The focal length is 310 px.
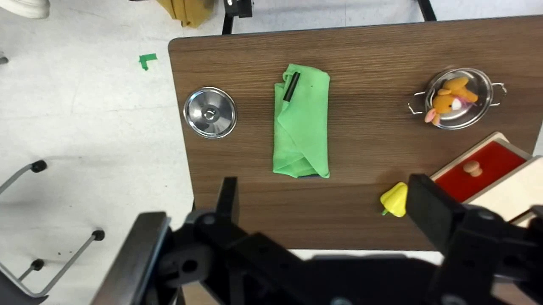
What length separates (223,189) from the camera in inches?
5.50

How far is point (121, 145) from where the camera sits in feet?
5.14

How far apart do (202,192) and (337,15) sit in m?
0.87

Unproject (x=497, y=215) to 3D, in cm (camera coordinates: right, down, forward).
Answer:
(8.4, 2.3, 11.7)

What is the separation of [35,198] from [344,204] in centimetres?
186.8

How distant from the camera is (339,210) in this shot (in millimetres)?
678

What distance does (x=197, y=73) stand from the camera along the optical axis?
57.5cm

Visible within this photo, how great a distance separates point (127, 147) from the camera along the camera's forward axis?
1569 mm

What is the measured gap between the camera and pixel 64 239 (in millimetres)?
1886

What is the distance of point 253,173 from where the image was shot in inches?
25.61

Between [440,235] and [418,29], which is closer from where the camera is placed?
[440,235]

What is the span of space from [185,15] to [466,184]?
968mm

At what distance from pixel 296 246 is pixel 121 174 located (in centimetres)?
125.5

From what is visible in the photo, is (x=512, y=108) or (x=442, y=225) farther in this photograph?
(x=512, y=108)

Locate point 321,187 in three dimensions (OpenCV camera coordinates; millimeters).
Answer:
(104, 73, 660)

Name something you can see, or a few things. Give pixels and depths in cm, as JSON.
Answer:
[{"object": "brown wood-grained tabletop", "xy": [356, 211], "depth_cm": 67.9}, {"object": "small yellow toy pepper", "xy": [394, 199], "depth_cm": 63.1}, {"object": "round wooden knob", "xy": [472, 168], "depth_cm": 57.3}, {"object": "boxy pale-wood cabinet", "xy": [508, 187], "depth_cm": 53.1}, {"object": "shiny round metal pot", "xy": [484, 91], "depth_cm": 53.1}]

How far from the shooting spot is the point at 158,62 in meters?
1.37

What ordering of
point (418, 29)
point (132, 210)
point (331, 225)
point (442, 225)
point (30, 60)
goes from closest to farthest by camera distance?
point (442, 225)
point (418, 29)
point (331, 225)
point (30, 60)
point (132, 210)
